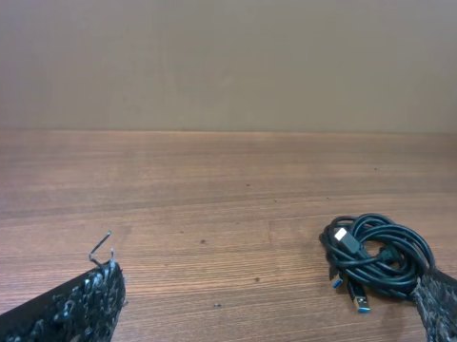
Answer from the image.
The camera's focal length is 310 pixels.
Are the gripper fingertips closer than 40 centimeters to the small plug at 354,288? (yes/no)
Yes
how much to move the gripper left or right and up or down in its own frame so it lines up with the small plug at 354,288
Right 7.9 centimeters, down 16.6 centimeters
